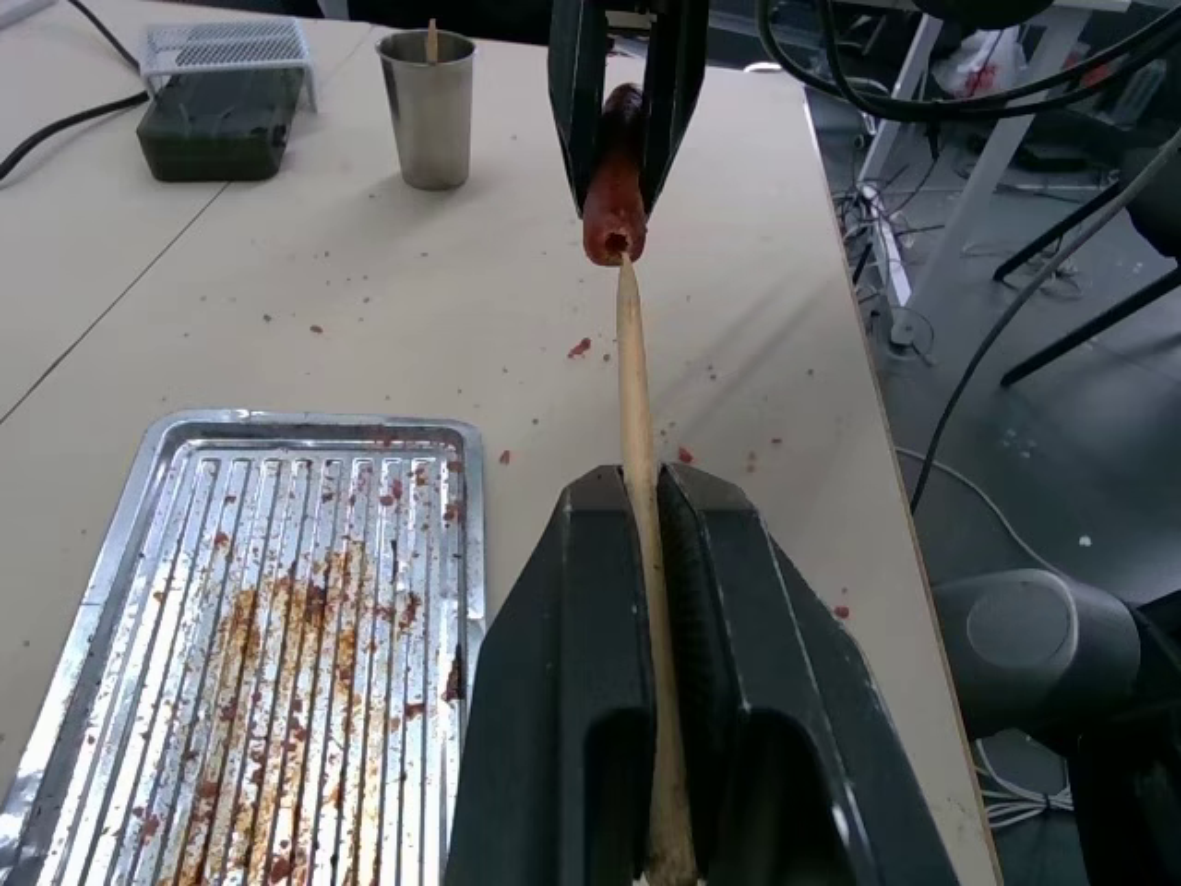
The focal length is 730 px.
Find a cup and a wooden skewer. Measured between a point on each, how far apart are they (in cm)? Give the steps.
Cup: pixel (427, 109), depth ≈ 45.0 cm
Wooden skewer: pixel (635, 407), depth ≈ 11.1 cm
Offset in the image plane ≈ 22.5 cm
Depth offset = 45.0 − 11.1 = 33.9 cm
Total distance = √(offset in the image plane² + depth offset²) = √(22.5² + 33.9²) = 40.7 cm
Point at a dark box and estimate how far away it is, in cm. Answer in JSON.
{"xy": [222, 120], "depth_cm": 47.2}
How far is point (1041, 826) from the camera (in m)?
0.902
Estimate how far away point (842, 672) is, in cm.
6.3
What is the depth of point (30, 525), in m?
0.283
